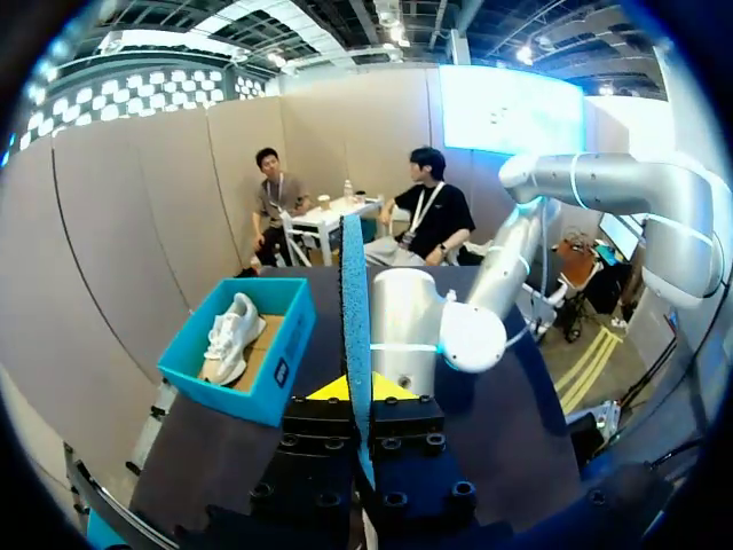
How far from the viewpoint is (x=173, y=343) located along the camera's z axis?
0.46 metres

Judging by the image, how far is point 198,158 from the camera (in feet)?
5.00

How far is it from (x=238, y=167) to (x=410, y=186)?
160.3 centimetres

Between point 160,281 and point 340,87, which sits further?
point 340,87

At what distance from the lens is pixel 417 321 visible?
321mm

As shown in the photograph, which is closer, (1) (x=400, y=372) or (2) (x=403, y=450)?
(2) (x=403, y=450)

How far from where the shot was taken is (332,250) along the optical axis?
5.458ft

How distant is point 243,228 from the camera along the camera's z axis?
2206 mm

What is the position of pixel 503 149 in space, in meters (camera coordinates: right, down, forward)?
(0.932, -0.878, 1.249)

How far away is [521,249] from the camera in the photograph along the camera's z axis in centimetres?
40.2

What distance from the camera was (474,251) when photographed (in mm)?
1547

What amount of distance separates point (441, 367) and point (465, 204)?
1124 mm

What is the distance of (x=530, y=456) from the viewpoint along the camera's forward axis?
11.74 inches

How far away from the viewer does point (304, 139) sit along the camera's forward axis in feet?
6.56

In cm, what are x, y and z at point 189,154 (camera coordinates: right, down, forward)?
(-145.3, -105.7, 142.3)

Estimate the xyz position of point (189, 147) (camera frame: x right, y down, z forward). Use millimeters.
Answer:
(-1449, -1111, 1394)

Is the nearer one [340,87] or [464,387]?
[464,387]

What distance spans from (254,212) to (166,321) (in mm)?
1258

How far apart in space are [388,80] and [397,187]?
3.215 ft

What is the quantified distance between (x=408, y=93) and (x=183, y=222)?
2126 millimetres

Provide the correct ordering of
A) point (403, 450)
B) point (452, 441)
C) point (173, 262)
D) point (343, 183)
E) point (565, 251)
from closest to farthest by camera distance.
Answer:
point (403, 450)
point (452, 441)
point (565, 251)
point (173, 262)
point (343, 183)

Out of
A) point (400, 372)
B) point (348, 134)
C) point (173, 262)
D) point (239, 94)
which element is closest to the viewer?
point (400, 372)

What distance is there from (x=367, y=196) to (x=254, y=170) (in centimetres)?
114.2
